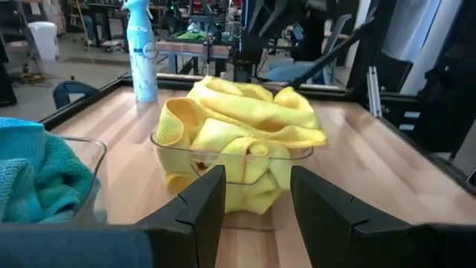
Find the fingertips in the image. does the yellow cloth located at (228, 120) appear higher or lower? Higher
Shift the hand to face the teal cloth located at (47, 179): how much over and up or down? Left 15.2 cm, down 3.4 cm
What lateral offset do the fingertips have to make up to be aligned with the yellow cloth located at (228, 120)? Left 2.2 cm
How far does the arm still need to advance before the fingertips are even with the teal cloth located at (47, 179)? 5.6 cm
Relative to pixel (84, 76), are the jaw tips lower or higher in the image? Lower
